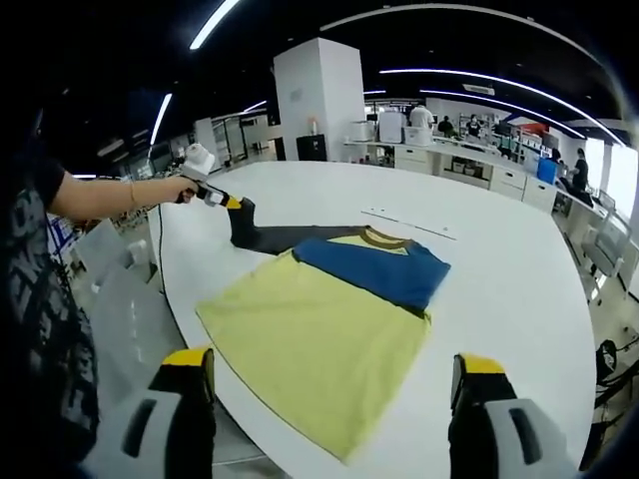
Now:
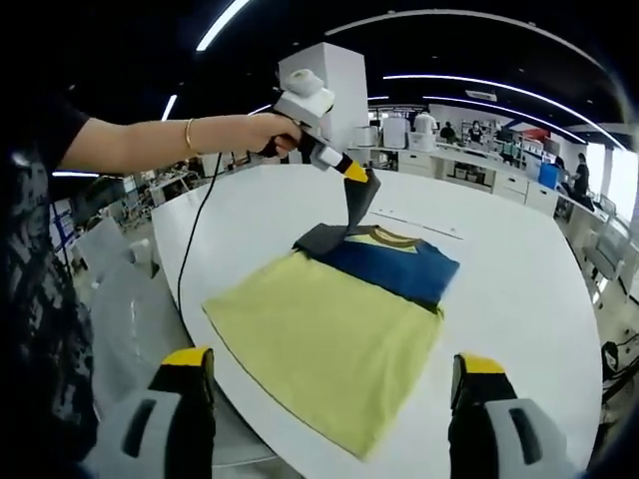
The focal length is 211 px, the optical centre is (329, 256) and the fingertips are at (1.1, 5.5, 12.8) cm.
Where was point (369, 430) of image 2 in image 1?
[350, 434]
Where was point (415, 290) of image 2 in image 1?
[403, 295]
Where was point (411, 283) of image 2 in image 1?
[400, 287]
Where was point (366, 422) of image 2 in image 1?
[348, 426]
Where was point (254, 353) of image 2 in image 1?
[244, 357]
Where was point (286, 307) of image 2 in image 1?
[275, 312]
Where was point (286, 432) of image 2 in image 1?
[273, 433]
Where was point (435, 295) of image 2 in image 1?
[423, 300]
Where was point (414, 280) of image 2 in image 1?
[403, 284]
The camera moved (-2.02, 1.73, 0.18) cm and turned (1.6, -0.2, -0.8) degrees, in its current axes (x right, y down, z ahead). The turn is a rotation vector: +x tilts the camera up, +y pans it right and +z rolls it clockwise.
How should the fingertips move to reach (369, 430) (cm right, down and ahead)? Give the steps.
Same point in image 1: (350, 434)
Lens distortion: too large to triangulate
Depth by eye ≈ 16.5 cm
Right of the camera ≈ 4.2 cm
Down from the camera ≈ 18.6 cm
From the fingertips = (right, down, depth) - fingertips = (4.2, 18.6, 16.5) - (1.1, 5.5, 12.8) = (3.1, 13.1, 3.7) cm
Between the fingers? no
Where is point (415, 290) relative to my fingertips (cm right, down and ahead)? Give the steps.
Same point in image 1: (403, 295)
Lens distortion: too large to triangulate
Depth by eye ≈ 32.9 cm
Right of the camera ≈ 14.4 cm
Down from the camera ≈ 5.8 cm
From the fingertips = (right, down, depth) - fingertips = (14.4, 5.8, 32.9) - (1.1, 5.5, 12.8) = (13.3, 0.3, 20.1) cm
Between the fingers? no
